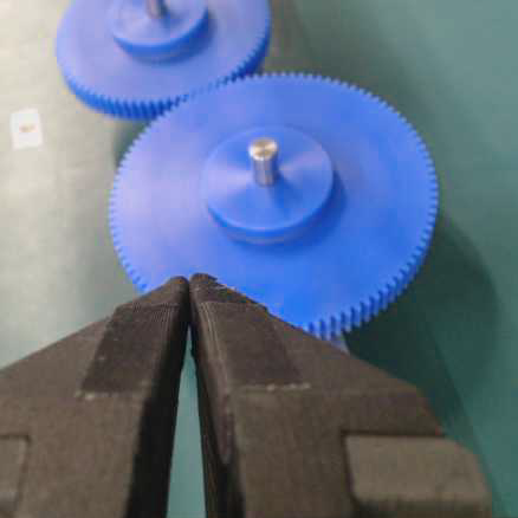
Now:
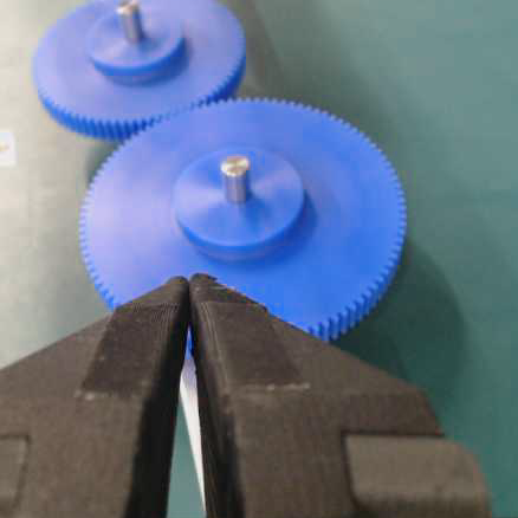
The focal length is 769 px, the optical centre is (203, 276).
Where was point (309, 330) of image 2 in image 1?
[340, 316]
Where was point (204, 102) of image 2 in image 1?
[229, 78]
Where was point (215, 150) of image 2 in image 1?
[243, 131]
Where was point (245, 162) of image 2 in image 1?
[273, 146]
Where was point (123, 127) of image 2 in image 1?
[149, 107]
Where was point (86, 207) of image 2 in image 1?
[115, 191]
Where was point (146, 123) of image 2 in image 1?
[171, 103]
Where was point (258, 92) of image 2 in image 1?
[285, 67]
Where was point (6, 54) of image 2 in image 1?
[29, 30]
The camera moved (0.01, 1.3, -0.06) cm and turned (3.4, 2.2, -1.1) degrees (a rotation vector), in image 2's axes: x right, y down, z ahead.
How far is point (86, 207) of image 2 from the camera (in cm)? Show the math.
Same point in image 1: (115, 191)
Lens distortion: small
Corrected for the turn = (115, 191) rotated by (-3.4, -2.2, 1.1) degrees = (87, 235)
Shift in y = 235 − 207 = 28 px
Pixels from centre = 235 − 276 = -41 px
Depth = (focal length × move down − pixels from centre × move ahead) ÷ shift = (769 × 1.3 − (-41) × (-0.06)) ÷ 28 = (999.7 − 2.46) ÷ 28 = 997.24 ÷ 28 = 35.6 cm
